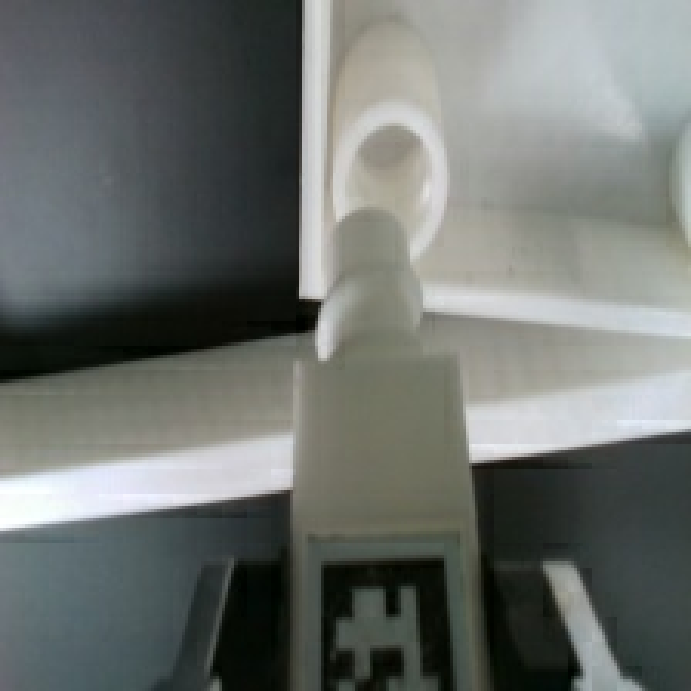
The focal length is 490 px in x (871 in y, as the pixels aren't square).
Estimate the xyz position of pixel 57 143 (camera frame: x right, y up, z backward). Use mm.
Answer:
(-100, 38, -166)

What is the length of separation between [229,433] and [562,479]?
16.6cm

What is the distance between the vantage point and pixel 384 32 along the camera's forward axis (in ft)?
0.459

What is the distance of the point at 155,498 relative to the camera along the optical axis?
20.0cm

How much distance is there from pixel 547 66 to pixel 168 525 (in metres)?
0.221

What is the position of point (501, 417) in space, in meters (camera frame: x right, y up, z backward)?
(0.057, -0.016, -0.183)

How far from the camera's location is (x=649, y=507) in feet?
0.849

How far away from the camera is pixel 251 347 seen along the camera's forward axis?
0.676 ft

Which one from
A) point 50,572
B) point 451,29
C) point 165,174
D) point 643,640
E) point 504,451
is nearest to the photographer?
point 451,29

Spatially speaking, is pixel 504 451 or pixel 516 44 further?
pixel 504 451

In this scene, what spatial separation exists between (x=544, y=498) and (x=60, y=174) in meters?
0.233

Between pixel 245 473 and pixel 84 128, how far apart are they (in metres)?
0.090

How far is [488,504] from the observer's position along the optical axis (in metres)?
0.257

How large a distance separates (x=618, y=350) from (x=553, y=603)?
133mm

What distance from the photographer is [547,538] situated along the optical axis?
272mm

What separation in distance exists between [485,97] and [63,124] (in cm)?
13.9

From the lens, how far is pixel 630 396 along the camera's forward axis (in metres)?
0.180

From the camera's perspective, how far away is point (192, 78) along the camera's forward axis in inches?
6.13

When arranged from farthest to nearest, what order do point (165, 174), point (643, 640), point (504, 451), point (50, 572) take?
point (643, 640) > point (50, 572) > point (504, 451) > point (165, 174)

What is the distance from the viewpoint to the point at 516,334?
19.3 cm

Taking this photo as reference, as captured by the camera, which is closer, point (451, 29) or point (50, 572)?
point (451, 29)

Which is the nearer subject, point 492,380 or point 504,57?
point 504,57

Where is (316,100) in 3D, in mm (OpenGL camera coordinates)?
(-9, 36, -129)
